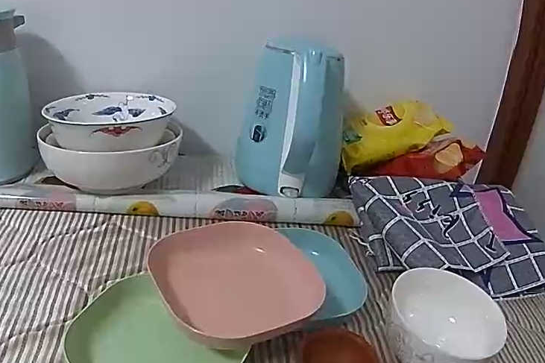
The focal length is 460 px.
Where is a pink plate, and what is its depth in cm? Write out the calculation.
Pixel: (237, 281)
Edges: (166, 305), (308, 257)
Span in pixels = sqrt((308 - 166)^2 + (305 - 257)^2) = 150 px
Real span: about 13.7 cm
Distance = focal length * real span / span in pixels = 460 * 13.7 / 150 = 42.0 cm
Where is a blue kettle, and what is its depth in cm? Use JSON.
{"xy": [291, 132], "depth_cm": 54.2}
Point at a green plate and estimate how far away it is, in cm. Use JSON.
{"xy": [142, 361], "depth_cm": 37.4}
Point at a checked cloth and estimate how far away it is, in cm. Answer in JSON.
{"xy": [455, 232], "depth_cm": 53.0}
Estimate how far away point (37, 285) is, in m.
0.441
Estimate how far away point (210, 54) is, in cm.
64.4
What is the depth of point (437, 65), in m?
0.672
